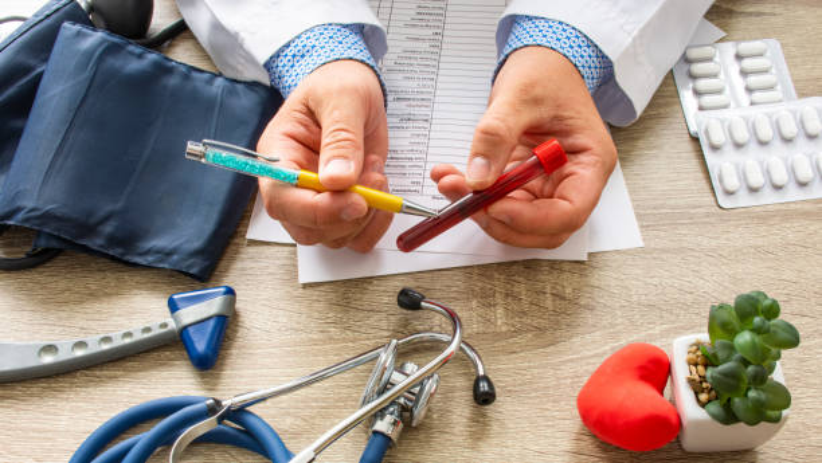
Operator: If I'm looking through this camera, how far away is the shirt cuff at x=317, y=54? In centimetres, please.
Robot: 47.3
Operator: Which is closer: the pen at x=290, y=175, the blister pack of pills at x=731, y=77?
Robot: pen
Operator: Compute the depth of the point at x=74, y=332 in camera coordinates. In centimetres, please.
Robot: 43.5
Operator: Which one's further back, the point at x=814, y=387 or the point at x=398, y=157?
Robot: point at x=398, y=157
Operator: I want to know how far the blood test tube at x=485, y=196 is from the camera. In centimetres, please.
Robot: 42.1
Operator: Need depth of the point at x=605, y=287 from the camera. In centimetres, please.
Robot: 43.8
